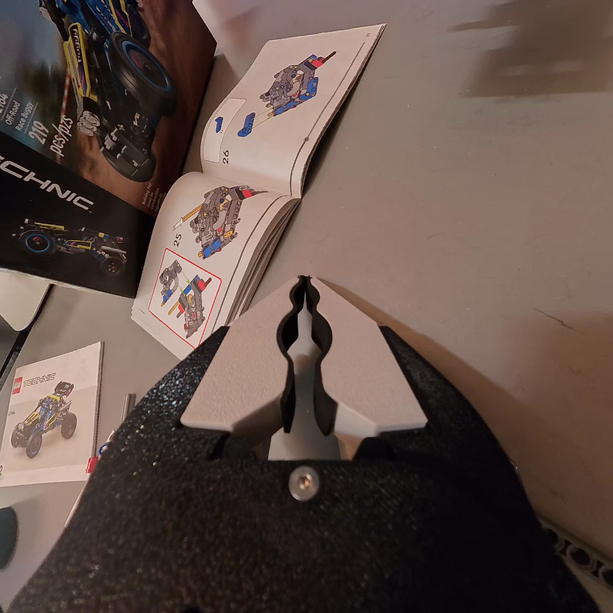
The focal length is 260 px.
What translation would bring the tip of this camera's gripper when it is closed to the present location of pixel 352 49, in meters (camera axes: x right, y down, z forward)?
(0.032, -0.164, 0.027)

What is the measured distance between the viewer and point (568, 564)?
87 millimetres

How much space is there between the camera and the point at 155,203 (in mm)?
212

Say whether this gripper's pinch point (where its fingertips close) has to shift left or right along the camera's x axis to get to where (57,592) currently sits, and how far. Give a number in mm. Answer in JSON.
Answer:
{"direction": "left", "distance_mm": 38}

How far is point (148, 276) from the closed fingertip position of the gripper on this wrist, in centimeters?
13.6

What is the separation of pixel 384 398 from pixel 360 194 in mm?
125

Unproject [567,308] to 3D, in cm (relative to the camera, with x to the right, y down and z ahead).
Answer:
(10.6, 0.1, 10.4)

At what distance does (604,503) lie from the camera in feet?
0.291

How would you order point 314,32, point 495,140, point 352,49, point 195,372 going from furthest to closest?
1. point 314,32
2. point 352,49
3. point 495,140
4. point 195,372

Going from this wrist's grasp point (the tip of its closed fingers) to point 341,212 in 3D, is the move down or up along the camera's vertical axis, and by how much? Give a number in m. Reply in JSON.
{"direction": "up", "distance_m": 0.043}

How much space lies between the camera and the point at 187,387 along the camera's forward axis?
0.074 m

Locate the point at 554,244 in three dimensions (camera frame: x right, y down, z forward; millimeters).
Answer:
(107, -27, 111)

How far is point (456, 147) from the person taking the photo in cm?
13.7

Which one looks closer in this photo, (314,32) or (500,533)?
(500,533)

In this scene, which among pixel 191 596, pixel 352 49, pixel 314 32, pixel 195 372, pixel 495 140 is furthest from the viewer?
pixel 314 32

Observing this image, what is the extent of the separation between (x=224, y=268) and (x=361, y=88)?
15.1cm

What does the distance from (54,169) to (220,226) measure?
0.100 metres

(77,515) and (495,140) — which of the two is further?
(495,140)

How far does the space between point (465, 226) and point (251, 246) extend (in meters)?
0.116

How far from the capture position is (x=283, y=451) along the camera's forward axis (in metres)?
0.139

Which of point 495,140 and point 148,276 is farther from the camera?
point 148,276

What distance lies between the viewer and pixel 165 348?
0.629 ft

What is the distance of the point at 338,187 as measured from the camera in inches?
6.36

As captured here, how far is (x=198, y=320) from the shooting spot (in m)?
0.174

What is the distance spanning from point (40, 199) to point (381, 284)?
20.4cm

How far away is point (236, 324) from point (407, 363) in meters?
0.062

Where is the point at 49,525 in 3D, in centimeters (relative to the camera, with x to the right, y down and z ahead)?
(-19.8, 16.9, 19.8)
